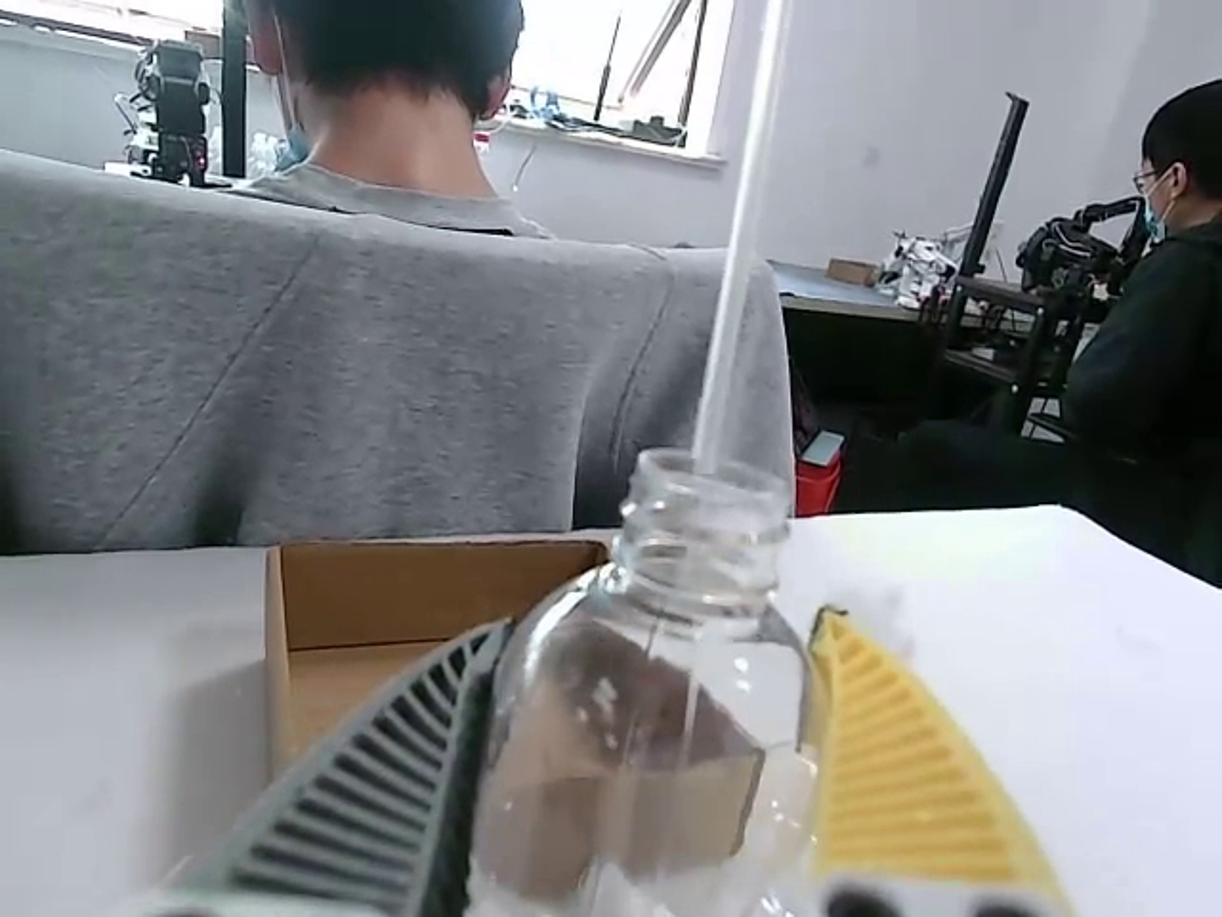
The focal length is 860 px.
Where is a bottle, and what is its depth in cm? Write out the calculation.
Pixel: (646, 692)
Edge pixels: (498, 672), (806, 714)
Span in pixels = sqrt((806 - 498)^2 + (714 - 672)^2) = 311 px
True span ≈ 3.9 cm
Depth = focal length * true span / span in pixels = 860 * 3.9 / 311 = 10.8 cm
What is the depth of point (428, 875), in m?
0.08
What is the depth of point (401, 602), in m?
0.42
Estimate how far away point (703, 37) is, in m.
2.58
